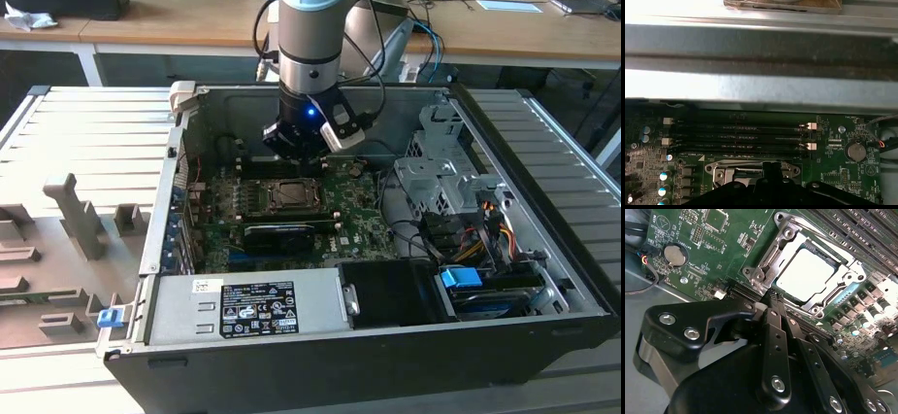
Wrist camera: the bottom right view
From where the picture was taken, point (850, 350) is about 21.9 cm away.
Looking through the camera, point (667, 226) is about 15.0 cm away.
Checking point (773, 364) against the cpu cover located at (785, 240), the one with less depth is point (773, 364).
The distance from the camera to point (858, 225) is 13.4 cm.
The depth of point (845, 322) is 18.5 cm.
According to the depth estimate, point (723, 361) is 7.0 cm from the camera.
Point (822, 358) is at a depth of 10.3 cm.
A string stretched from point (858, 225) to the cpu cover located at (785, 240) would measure 5.9 cm.
